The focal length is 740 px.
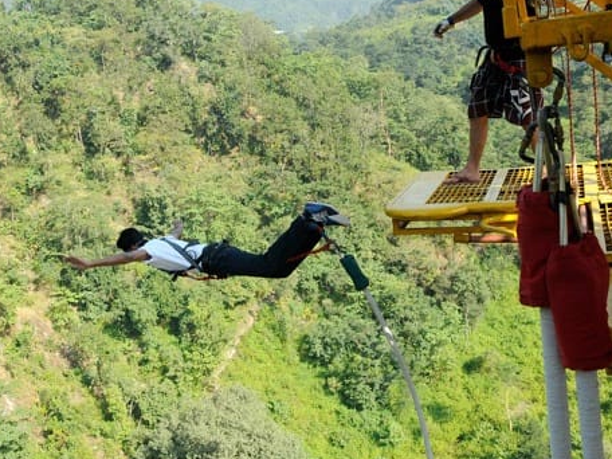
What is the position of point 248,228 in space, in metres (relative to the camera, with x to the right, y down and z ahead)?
(-1.20, -0.01, 15.54)

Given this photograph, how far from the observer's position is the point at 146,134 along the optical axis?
1779 centimetres

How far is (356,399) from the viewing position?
44.7ft

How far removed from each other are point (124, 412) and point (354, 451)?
13.3 ft

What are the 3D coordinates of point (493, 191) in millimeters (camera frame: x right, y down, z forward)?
(799, -164, 3269)

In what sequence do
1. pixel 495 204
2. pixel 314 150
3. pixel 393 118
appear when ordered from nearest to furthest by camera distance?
pixel 495 204 < pixel 314 150 < pixel 393 118

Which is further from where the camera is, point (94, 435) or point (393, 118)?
point (393, 118)

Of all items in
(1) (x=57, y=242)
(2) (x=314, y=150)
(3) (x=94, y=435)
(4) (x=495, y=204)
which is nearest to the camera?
(4) (x=495, y=204)

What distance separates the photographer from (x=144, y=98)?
748 inches

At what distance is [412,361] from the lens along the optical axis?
14.3m

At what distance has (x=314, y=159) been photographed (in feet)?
58.3

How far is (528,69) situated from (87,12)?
880 inches

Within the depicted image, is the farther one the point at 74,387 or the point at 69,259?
the point at 74,387

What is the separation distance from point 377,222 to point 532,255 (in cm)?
1565

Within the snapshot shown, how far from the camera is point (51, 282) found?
14359mm

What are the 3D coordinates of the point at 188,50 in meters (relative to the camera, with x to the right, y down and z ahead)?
(-3.41, -5.21, 21.36)

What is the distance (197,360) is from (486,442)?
17.2ft

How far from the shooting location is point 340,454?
1289cm

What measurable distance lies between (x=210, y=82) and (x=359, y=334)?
9490 mm

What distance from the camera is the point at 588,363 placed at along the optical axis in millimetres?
1357

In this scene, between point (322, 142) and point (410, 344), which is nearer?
point (410, 344)

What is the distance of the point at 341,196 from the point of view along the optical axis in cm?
1705

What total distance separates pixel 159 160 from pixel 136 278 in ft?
13.2
